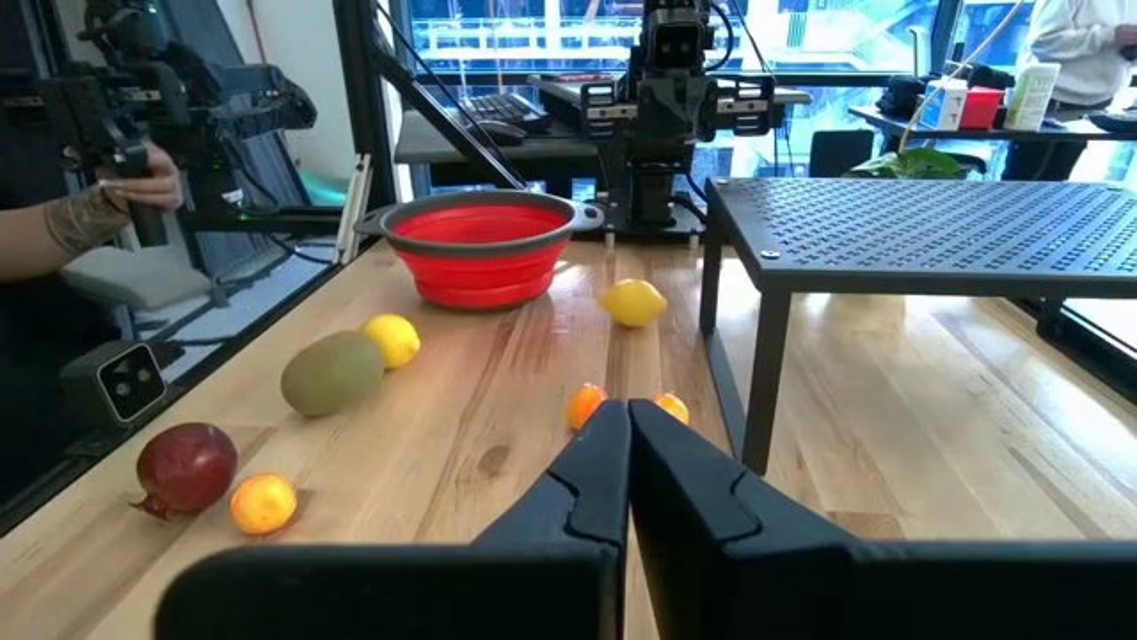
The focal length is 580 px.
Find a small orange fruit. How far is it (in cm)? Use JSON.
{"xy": [262, 504], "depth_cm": 30.3}
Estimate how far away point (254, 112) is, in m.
0.84
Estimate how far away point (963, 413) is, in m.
0.41
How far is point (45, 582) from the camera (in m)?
0.28
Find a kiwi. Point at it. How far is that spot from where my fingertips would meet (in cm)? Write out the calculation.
Where the fingertips would meet: at (635, 420), depth ≈ 10.9 cm
Kiwi: at (333, 372), depth ≈ 39.6 cm
Ahead = object depth - fingertip depth = 39.6 - 10.9 = 28.7 cm
Right of the fingertips ≈ -18.0 cm
Down from the fingertips ≈ 1.6 cm
Distance = √(ahead² + right² + down²) = √(28.7² + (-18.0)² + 1.6²) = 33.9 cm
